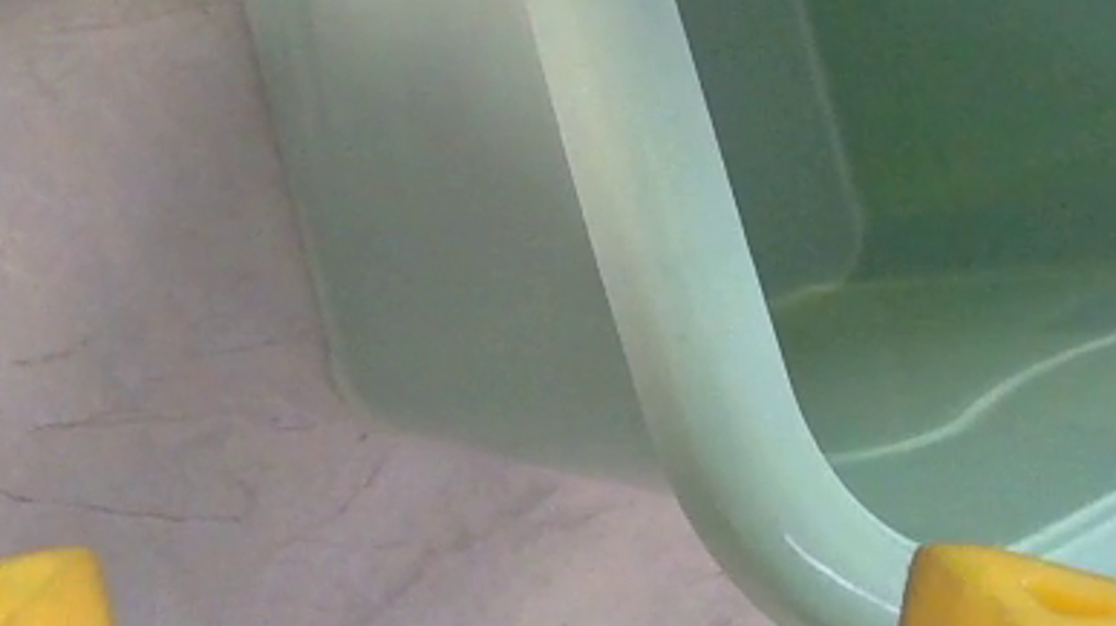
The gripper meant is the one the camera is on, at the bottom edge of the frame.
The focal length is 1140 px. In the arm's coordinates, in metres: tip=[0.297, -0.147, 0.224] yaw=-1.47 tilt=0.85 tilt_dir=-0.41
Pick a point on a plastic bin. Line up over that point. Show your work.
Plastic bin: at (927, 174)
Where the gripper would land: (82, 525)
Error right in the image ~ 0.250 m
Error up in the image ~ 0.106 m
Image right, in the arm's axes = (cos(yaw), sin(yaw)) = (cos(-1.47), sin(-1.47)) = (0.101, -0.995)
Image up, in the arm's axes = (-sin(yaw), cos(yaw)) = (0.995, 0.101)
Move = error right * image right + error up * image up = 0.250 * (0.101, -0.995) + 0.106 * (0.995, 0.101) = (0.131, -0.238) m
New position = tip + move = (0.297, -0.147) + (0.131, -0.238) = (0.428, -0.385) m
Distance to move = sqrt(0.131**2 + (-0.238)**2) = 0.272 m
Lined up before moving (within 0.02 m)? 0.272 >= 0.02, so no
